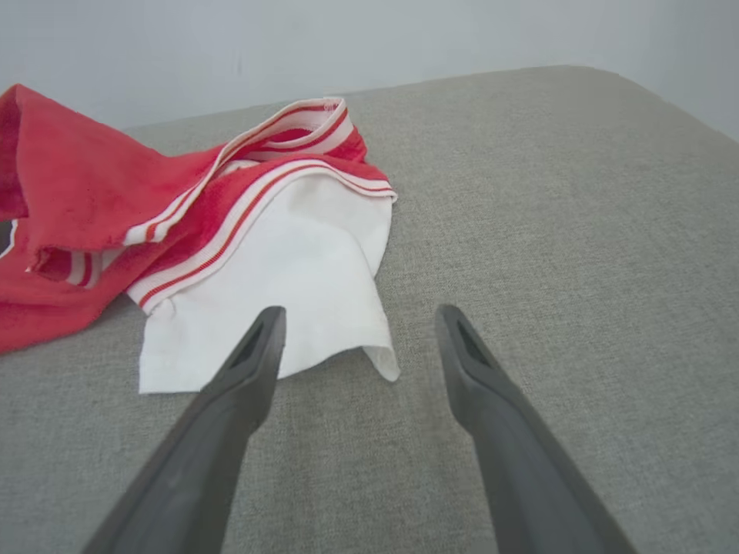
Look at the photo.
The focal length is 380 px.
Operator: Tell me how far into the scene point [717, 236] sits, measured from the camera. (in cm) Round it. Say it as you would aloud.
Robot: twenty centimetres
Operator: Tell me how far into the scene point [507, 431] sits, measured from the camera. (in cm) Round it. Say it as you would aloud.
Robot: seven centimetres
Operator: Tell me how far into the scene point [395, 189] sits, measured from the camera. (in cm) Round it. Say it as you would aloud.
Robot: twenty-three centimetres
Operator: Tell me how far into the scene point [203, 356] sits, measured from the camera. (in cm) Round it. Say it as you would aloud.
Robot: sixteen centimetres
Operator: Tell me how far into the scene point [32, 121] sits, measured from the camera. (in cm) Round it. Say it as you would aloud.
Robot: seventeen centimetres
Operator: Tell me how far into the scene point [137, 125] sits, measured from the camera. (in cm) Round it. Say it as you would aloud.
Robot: fifty-two centimetres
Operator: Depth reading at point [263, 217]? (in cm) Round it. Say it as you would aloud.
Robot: eighteen centimetres
